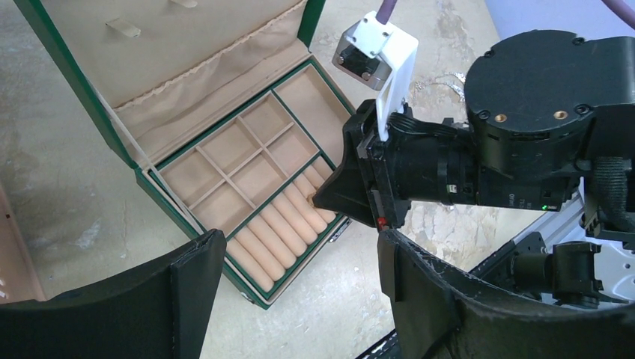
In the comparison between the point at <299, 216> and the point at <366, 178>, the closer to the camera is the point at <366, 178>.
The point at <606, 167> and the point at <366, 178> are 14.3 centimeters apart.
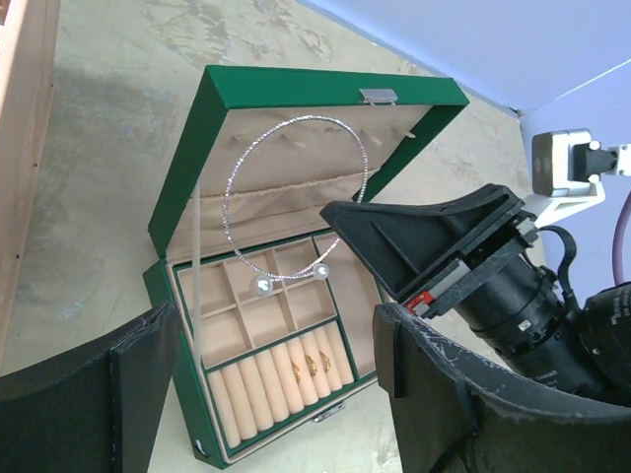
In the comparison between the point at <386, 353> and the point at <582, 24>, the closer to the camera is the point at <386, 353>.
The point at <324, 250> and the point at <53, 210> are 25.6 centimeters apart.
